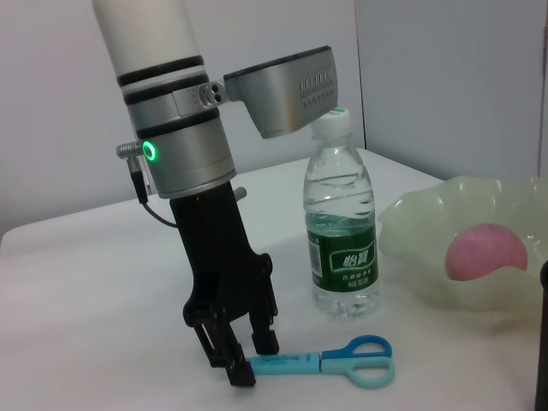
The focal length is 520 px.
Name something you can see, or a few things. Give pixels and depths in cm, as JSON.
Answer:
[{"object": "upright bottle", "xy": [342, 231], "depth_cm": 42.6}]

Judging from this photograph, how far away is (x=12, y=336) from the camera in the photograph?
0.503m

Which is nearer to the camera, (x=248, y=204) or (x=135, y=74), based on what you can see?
(x=135, y=74)

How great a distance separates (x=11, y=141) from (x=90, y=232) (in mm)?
190

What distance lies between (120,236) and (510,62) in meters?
0.527

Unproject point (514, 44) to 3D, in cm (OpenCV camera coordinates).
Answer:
(25.9, -18.0, 57.9)

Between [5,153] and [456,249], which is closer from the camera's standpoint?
[456,249]

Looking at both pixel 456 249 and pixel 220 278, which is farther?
pixel 456 249

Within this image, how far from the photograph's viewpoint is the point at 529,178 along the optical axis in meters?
0.543

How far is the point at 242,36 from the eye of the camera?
2.739 ft

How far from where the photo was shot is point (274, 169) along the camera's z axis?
0.888 metres

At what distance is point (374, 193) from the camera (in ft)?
2.384

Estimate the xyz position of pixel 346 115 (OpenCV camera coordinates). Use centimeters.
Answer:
(5.3, -7.2, 40.9)

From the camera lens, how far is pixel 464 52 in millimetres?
660

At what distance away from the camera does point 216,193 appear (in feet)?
1.136

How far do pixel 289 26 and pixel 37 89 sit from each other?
40.1 cm

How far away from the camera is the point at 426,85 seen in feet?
2.485

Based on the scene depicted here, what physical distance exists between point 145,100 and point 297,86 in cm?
9.4
